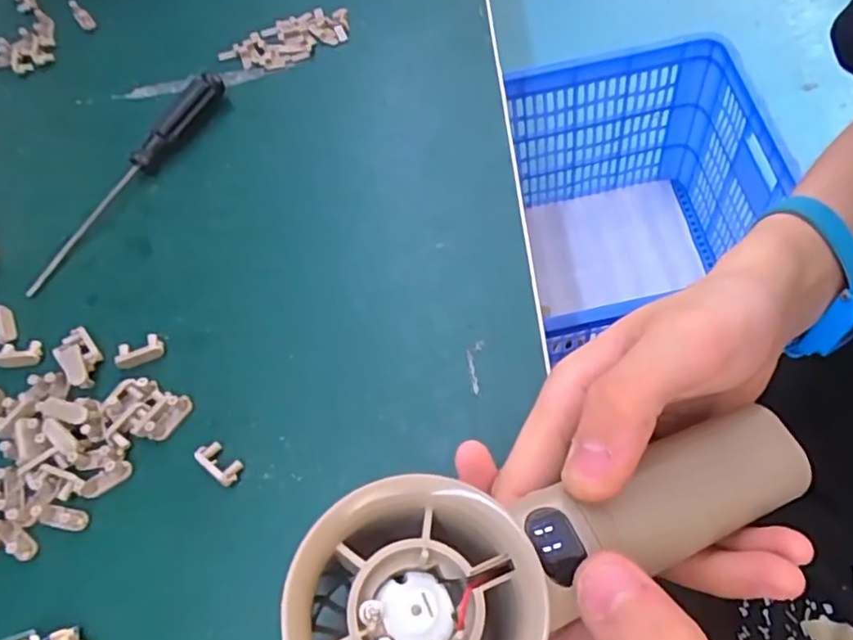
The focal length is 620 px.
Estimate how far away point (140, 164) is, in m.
0.285
